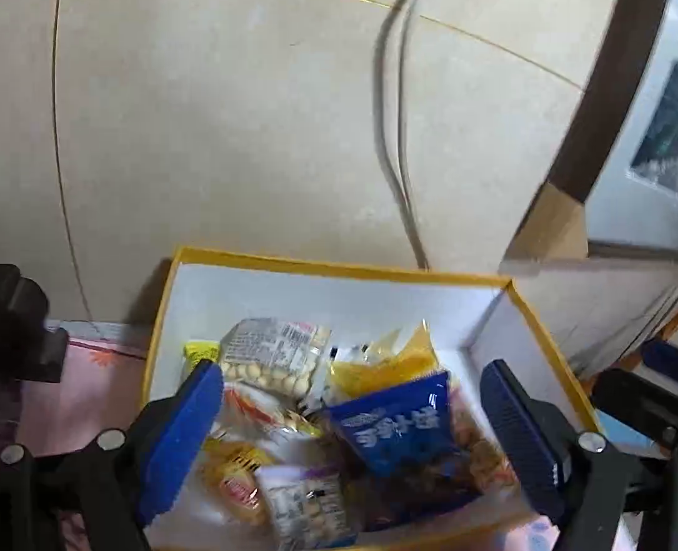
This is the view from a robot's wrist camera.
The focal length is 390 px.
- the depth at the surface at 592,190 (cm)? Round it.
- 34 centimeters
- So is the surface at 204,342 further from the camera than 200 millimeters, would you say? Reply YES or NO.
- YES
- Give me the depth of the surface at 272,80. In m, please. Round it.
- 0.25 meters
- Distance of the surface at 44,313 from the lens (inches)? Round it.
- 10 inches
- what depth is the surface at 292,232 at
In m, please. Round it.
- 0.34 meters
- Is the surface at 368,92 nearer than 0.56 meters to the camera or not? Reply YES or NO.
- YES
